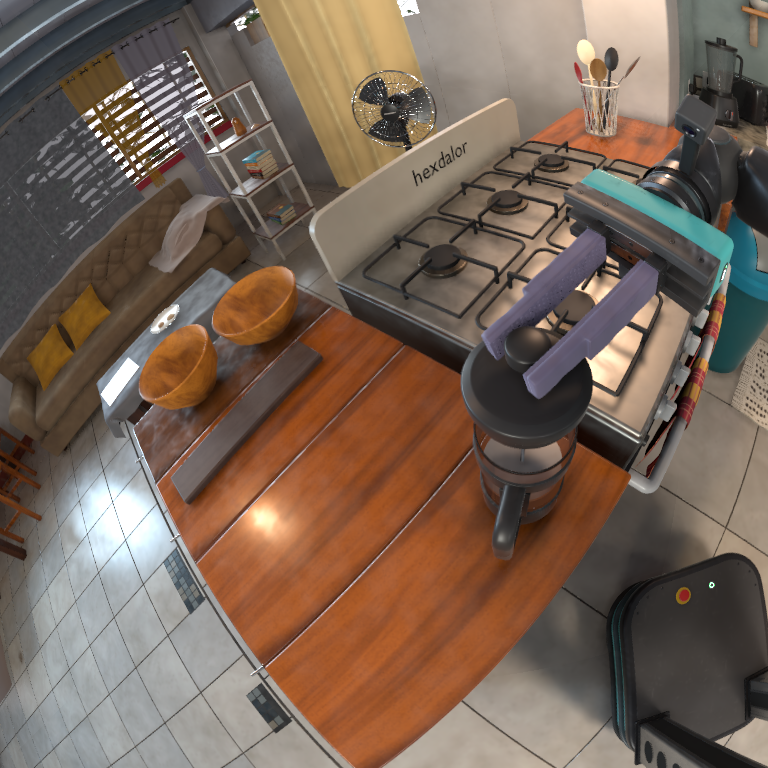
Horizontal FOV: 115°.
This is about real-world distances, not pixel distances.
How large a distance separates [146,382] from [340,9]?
2003 mm

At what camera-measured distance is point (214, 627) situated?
127.5 cm

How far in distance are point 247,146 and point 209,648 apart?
3.892m

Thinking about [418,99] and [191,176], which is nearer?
[418,99]

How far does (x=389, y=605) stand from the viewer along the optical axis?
41.5 cm

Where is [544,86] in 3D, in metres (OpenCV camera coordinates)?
(0.750, -1.391, 1.295)

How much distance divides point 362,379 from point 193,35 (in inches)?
146.04

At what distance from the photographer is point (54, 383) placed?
215.3 cm

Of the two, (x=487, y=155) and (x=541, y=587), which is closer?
(x=541, y=587)

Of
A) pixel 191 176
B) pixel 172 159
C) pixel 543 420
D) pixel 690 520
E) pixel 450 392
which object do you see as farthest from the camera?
pixel 191 176

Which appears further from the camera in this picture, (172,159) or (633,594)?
(172,159)

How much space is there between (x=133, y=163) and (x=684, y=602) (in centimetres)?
420.3

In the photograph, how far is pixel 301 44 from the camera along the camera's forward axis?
1.650 meters

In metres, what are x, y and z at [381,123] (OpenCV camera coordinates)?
(-0.010, -1.054, 1.300)

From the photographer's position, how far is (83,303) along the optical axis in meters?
2.313

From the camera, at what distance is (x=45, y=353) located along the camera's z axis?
2171mm

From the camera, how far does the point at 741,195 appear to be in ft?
0.613

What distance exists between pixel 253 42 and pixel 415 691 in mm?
3912

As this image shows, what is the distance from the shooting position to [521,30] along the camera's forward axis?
1110mm

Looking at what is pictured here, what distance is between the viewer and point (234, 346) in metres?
0.791

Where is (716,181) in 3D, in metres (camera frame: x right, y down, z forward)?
(0.251, -0.153, 0.181)

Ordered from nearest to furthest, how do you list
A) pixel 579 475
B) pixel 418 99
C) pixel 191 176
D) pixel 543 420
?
pixel 543 420
pixel 579 475
pixel 418 99
pixel 191 176

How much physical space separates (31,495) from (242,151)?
12.107ft
